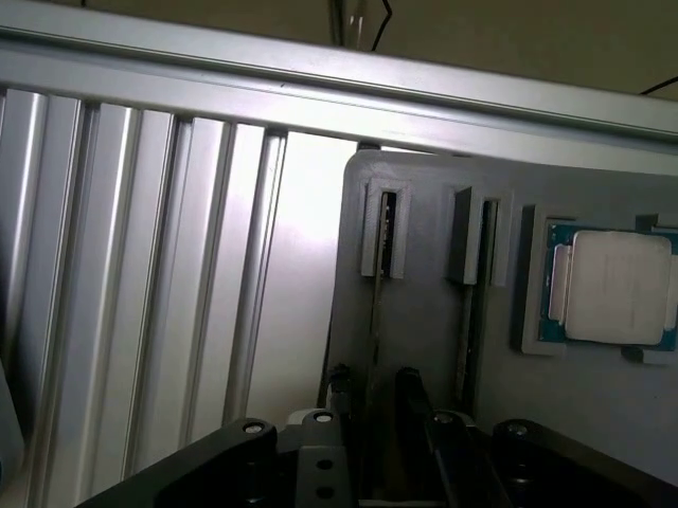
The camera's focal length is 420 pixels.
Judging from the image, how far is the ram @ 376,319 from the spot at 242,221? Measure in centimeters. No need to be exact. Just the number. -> 7
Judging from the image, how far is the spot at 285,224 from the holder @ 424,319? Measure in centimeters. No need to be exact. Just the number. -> 7
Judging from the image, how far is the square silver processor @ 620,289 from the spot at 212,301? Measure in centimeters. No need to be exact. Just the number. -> 16
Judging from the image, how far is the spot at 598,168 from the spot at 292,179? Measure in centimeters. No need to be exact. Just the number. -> 13
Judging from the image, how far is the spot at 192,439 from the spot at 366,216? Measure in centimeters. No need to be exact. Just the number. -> 12
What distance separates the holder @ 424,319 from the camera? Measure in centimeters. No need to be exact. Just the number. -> 17
